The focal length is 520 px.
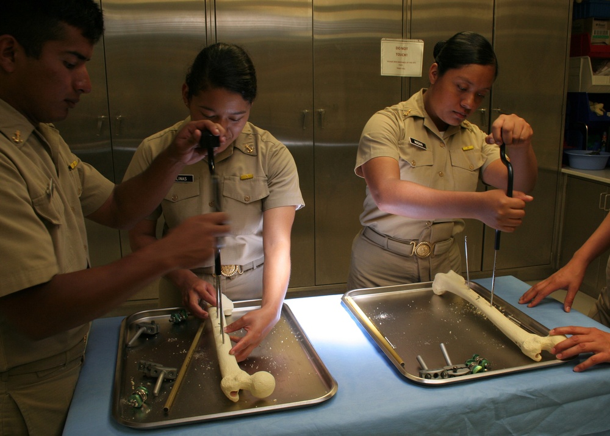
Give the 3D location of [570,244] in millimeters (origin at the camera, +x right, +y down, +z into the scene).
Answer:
(2098, 207, 4121)

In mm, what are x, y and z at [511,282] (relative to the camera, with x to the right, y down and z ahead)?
(734, 228, 1855)

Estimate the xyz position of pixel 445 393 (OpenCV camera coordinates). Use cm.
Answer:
(32, 40, 118)

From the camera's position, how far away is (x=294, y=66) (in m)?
3.47

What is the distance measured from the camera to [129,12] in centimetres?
319

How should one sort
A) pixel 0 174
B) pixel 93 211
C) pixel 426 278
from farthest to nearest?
pixel 426 278
pixel 93 211
pixel 0 174

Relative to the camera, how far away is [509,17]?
380 centimetres

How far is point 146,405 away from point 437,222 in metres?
1.20

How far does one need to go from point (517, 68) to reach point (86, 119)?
3.05m

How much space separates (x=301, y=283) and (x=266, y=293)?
89.4 inches

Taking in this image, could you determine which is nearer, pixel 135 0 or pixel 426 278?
pixel 426 278

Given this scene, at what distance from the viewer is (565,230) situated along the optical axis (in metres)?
4.18

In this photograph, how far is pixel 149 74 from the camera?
328cm

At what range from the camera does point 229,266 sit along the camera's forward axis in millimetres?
1751

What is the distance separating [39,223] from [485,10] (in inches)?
141

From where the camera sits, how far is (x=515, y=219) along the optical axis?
1.47 m

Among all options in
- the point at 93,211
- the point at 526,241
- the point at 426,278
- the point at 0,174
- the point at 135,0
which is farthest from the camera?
the point at 526,241

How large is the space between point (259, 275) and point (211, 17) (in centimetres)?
213

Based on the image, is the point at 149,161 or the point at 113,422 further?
the point at 149,161

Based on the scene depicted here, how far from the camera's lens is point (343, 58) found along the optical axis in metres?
3.54

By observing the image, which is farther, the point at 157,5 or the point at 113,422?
the point at 157,5

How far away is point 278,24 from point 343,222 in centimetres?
143

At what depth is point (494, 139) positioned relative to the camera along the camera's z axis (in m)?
1.62
